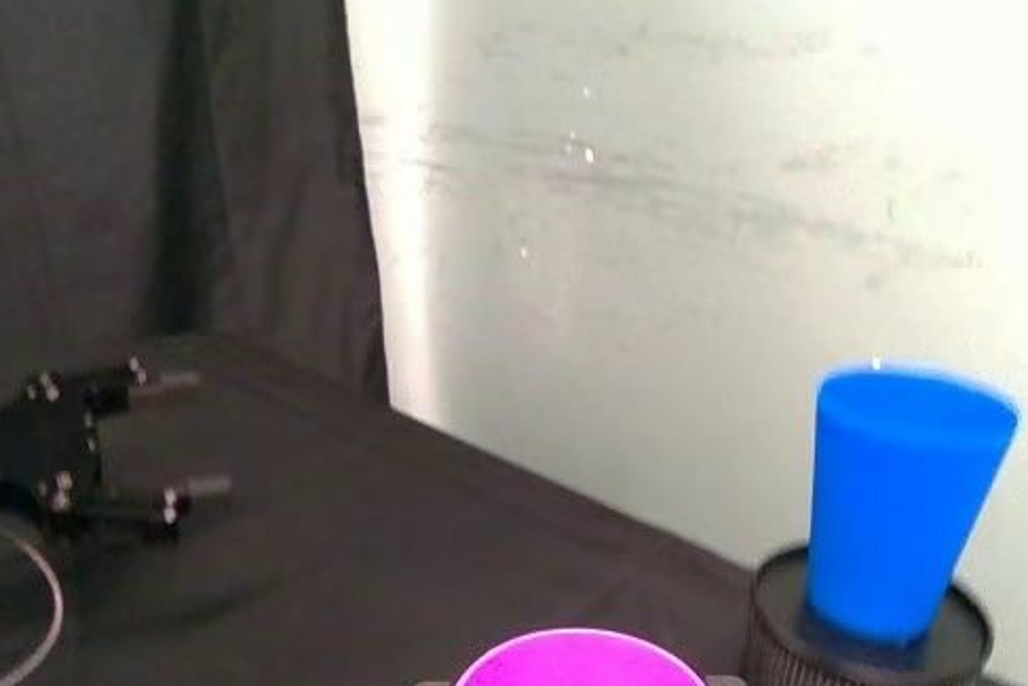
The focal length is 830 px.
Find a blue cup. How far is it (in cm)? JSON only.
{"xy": [910, 442], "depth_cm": 25.0}
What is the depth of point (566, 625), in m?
0.446
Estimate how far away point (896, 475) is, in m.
0.257
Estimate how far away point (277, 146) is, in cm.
89.7
